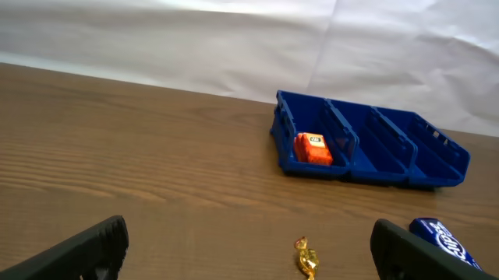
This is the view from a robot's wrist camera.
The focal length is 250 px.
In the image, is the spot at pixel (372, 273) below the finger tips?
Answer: Yes.
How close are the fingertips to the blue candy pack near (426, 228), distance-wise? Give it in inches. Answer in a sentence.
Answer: The blue candy pack near (426, 228) lies roughly 13.0in from the fingertips.
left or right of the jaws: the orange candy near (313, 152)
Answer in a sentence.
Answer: To bring the tool in line with the orange candy near (313, 152), nudge it right.
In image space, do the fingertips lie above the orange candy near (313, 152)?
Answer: No.
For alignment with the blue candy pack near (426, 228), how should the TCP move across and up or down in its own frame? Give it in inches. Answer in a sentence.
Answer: Aligning the claw with the blue candy pack near (426, 228) in the end effector's frame takes 8.7in to the right and 6.6in down.
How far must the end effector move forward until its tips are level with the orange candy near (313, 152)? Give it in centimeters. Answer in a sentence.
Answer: The orange candy near (313, 152) lies ahead of the gripper tips, along the gripper axis, by 27.2cm.
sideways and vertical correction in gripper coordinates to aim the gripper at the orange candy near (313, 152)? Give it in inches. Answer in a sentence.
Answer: To line the gripper up with the orange candy near (313, 152) in its own frame, it should move 3.5in to the right and 4.5in down.
